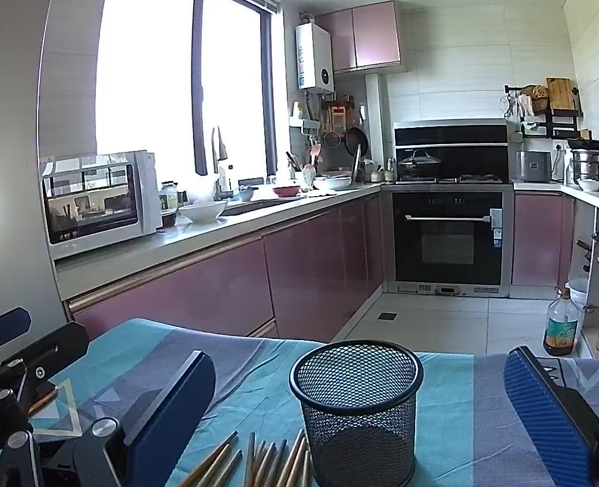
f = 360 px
Point to a bottle. (562,324)
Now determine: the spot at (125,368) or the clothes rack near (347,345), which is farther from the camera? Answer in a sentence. I can't tell, because I don't see any clothes rack.
How far is the spot at (280,227) from me, looking through this camera? (Unit: feet) Round it. Tell me briefly. Roughly 4 feet.
Let me know the depth of the spot at (328,93). (Unit: feet) Round it. Answer in a sentence. It's 9 feet away.
Point to any cloth. (500,462)
